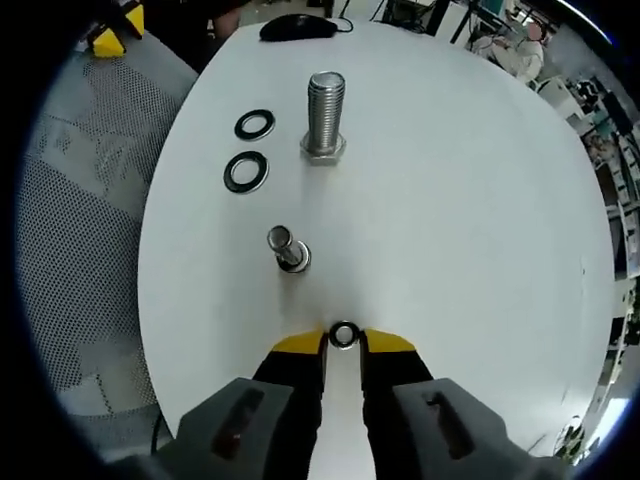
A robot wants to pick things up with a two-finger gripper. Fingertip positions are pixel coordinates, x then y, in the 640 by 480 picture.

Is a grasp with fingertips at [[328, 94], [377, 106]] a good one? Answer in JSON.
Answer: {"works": false, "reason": "slips"}

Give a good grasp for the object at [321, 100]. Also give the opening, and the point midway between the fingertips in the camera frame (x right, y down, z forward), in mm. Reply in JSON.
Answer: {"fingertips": [[301, 102], [348, 138]], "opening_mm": 42, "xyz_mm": [-6, -71, 111]}

